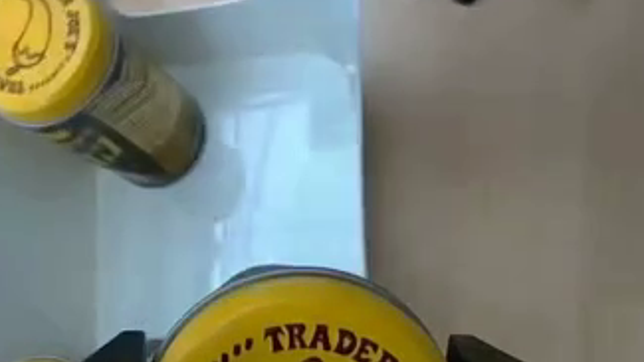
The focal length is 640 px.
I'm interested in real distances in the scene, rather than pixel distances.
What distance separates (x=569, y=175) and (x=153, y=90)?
16.9 centimetres

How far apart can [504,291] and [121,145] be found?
0.164m

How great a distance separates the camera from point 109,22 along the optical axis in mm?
198

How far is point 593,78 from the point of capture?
28.5cm

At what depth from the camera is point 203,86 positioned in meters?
0.297

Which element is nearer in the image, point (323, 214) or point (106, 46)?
point (106, 46)

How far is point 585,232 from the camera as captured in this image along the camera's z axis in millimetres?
273

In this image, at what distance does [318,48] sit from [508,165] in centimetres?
9.3

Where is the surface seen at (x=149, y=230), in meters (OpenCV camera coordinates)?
(-0.079, 0.022, 0.287)

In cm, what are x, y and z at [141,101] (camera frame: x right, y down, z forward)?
(-6.5, -2.9, 22.8)

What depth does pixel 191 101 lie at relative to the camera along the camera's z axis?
10.95 inches

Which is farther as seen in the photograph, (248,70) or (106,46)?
(248,70)

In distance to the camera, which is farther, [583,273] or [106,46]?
[583,273]

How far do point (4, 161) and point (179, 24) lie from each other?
88mm

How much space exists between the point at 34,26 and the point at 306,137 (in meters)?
0.130

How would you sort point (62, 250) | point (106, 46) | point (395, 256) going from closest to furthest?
point (106, 46)
point (62, 250)
point (395, 256)

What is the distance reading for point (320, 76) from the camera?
0.294 meters

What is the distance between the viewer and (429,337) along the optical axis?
0.089m

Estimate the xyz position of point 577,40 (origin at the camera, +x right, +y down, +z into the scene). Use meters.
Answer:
(0.102, -0.056, 0.289)

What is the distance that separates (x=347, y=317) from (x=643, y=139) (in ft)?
0.753

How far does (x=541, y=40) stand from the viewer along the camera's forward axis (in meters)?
0.291

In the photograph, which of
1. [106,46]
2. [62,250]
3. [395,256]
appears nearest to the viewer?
[106,46]

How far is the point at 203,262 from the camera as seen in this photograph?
282mm
